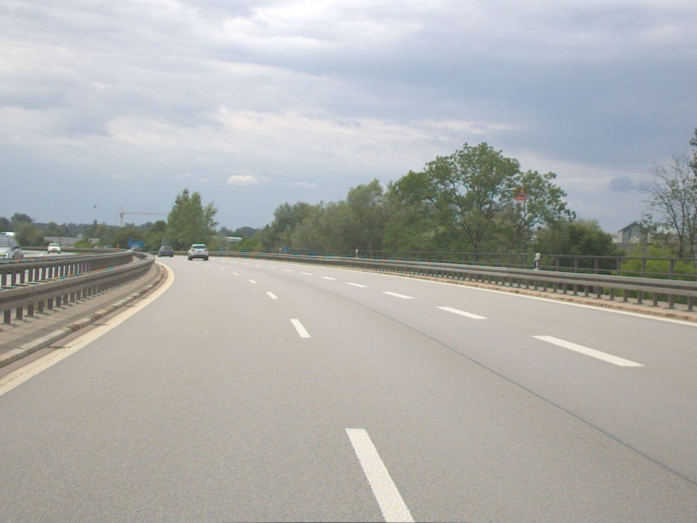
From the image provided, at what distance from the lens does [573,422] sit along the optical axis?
12.8 meters

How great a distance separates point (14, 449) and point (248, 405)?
332 cm

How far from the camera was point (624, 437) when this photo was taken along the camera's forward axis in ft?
39.2

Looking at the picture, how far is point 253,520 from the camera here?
8.21 m

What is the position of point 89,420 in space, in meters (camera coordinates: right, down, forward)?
(-2.19, 1.34, 12.63)

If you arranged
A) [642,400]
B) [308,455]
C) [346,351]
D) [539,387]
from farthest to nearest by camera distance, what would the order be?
[346,351] → [539,387] → [642,400] → [308,455]

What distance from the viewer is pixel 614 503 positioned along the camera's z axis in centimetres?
890

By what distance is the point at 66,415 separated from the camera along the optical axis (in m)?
13.0

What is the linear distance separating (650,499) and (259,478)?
8.22 feet

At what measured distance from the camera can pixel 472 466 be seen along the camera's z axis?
10289mm

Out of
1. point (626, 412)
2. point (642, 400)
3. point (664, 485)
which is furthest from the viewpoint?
point (642, 400)

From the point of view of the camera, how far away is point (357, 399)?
14588mm

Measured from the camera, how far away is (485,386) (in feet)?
52.6

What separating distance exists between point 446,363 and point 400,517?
10.8m

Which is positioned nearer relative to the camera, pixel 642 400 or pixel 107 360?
pixel 642 400

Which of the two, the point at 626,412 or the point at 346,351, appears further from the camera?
the point at 346,351

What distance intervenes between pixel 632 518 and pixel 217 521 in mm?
2326

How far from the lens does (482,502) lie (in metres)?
8.82

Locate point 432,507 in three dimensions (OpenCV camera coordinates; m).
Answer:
(0.49, 1.43, 8.74)

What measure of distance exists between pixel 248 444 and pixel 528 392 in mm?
4905

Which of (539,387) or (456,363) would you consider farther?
(456,363)

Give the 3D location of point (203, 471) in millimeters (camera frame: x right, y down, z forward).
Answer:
(-977, 1401, 10033)

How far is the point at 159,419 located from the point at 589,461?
404 centimetres
